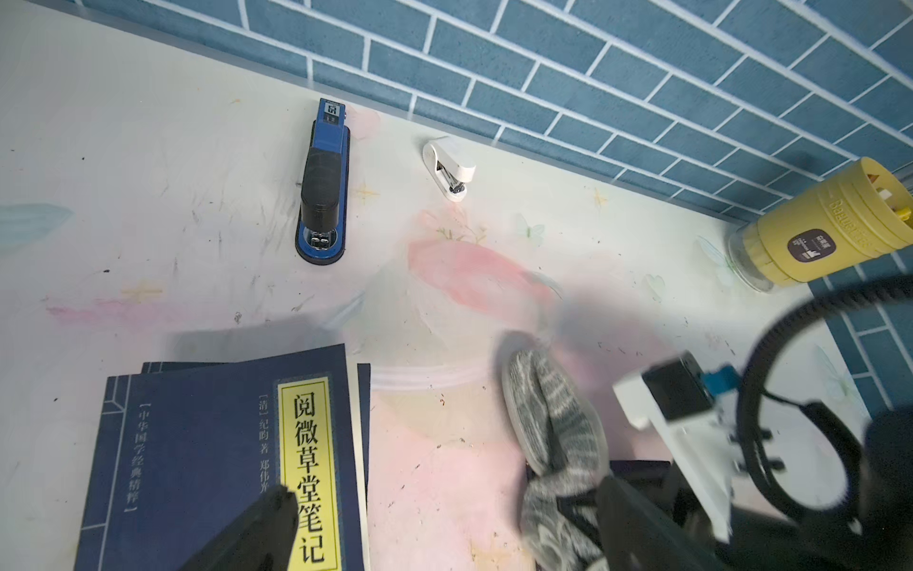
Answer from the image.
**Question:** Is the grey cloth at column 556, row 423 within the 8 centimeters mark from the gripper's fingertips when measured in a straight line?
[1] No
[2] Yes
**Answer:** 1

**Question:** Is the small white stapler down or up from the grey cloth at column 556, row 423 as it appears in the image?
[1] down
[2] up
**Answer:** 2

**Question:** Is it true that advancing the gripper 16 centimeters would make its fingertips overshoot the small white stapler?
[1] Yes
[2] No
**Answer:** 2

